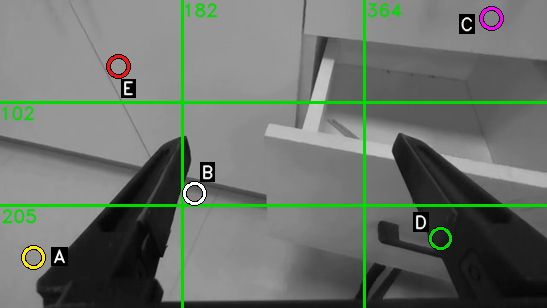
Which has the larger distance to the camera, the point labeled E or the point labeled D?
The point labeled E.

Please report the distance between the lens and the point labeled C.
Around 320 mm.

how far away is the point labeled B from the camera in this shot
Around 854 mm.

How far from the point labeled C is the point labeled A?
Around 1090 mm.

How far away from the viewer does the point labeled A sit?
Around 744 mm.

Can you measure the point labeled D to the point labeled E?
Around 576 mm.

